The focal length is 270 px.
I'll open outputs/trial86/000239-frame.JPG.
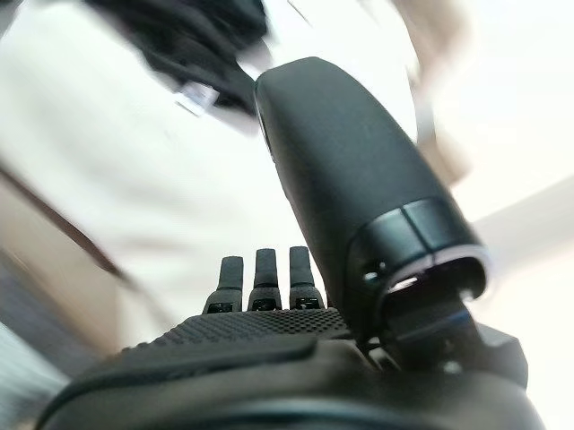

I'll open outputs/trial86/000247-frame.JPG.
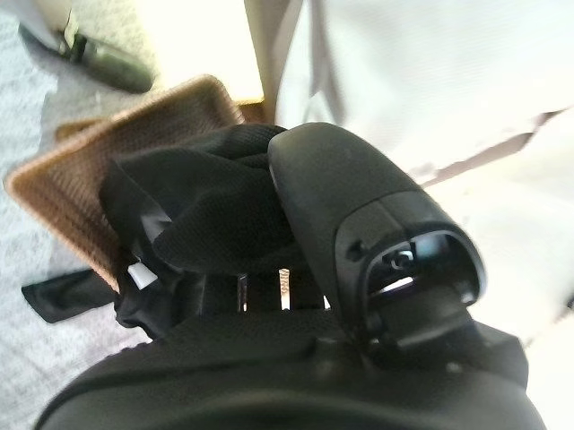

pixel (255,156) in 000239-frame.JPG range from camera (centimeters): 51.9
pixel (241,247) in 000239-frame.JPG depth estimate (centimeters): 49.5
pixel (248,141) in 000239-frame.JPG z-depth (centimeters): 51.6
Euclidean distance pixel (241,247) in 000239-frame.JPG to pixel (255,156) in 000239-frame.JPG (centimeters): 17.4
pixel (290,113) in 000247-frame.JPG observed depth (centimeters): 52.8
